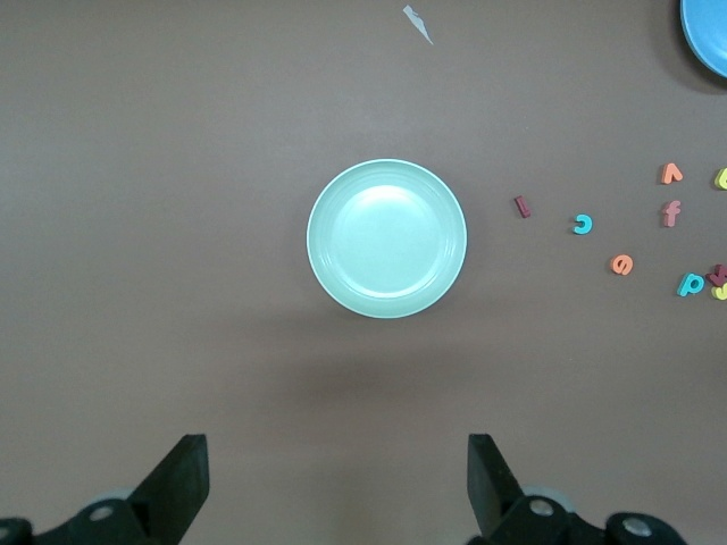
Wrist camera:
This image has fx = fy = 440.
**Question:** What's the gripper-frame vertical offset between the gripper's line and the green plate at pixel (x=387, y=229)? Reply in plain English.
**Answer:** Shift 87 mm up to line up.

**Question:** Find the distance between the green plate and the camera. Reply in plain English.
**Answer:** It's 559 mm away.

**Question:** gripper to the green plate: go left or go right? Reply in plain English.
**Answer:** Right, judging by the image.

